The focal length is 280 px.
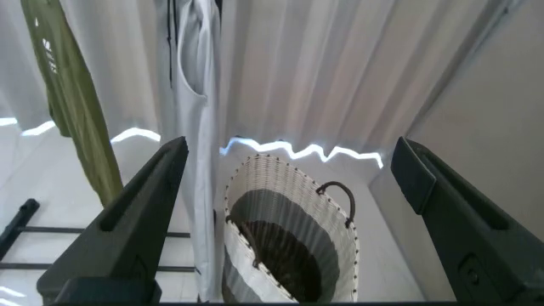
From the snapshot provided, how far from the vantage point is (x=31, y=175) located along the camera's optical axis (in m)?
1.186

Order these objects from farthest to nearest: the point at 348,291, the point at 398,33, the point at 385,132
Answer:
the point at 385,132, the point at 398,33, the point at 348,291

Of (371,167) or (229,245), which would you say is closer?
(229,245)

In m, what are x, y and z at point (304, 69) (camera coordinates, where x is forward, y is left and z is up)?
(1.293, -0.159, 0.391)

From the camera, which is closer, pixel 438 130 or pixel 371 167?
pixel 438 130

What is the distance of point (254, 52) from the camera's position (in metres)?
1.227

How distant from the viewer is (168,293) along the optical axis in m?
0.952

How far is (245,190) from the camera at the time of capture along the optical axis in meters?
0.949

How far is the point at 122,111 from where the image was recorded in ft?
4.625

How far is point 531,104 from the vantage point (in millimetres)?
878

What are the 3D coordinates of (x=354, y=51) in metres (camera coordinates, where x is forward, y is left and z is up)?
(1.254, -0.384, 0.463)

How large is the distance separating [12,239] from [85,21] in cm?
87.2

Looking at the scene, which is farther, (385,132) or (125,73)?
(385,132)

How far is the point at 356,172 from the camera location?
1631 millimetres

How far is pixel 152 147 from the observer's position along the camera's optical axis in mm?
1442

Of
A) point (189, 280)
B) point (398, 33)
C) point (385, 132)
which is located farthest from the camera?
point (385, 132)

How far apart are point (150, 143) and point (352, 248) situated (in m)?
1.177

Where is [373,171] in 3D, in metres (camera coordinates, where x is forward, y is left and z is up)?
(1.669, -0.625, -0.116)

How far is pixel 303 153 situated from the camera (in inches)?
64.61

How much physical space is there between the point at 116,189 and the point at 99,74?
0.943 metres

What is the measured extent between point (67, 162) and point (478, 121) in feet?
5.827

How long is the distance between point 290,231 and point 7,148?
4.462 ft

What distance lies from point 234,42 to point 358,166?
1.014m
